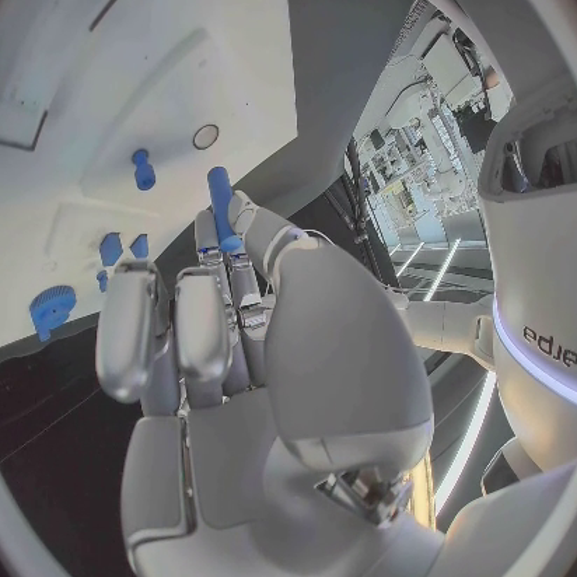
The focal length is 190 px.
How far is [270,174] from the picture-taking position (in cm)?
26.2

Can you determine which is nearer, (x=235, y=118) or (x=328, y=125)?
(x=235, y=118)

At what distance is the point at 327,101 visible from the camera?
0.572 feet

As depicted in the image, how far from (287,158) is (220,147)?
0.14 m

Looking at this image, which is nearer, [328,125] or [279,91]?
[279,91]

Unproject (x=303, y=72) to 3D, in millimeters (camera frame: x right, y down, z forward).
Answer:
(13, -146, 118)

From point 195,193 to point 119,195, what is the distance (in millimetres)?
85

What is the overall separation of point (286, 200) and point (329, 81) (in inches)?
11.69

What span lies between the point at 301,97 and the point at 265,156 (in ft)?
0.25

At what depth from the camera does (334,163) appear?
405 millimetres

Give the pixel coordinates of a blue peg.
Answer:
(219, 209)

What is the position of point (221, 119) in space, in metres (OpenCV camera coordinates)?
(-0.051, -0.103, 0.116)

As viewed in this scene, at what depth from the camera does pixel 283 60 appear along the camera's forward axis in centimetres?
9.9

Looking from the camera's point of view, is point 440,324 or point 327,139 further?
point 440,324

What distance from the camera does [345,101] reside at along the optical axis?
0.19 metres

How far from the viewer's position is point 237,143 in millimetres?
153

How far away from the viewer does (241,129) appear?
140mm

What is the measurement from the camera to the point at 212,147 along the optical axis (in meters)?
0.13
